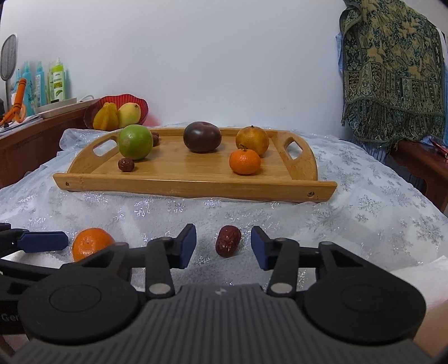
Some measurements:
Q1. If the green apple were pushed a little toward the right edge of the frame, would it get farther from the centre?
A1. No

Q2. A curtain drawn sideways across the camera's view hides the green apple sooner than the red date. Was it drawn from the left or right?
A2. Left

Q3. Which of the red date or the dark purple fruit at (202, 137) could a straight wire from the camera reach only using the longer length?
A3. The dark purple fruit

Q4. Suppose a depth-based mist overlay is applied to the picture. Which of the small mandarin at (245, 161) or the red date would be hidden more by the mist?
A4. The small mandarin

